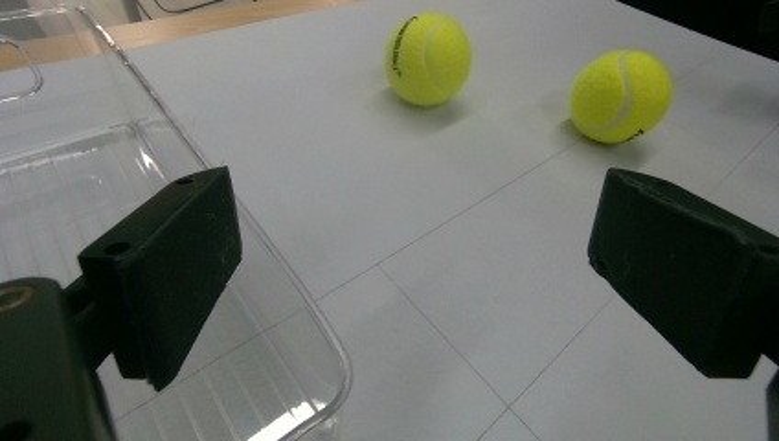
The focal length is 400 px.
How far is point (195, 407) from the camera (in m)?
0.151
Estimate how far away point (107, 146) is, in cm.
24.5
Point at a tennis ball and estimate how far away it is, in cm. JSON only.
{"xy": [623, 85], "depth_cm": 26.8}
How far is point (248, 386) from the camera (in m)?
0.159
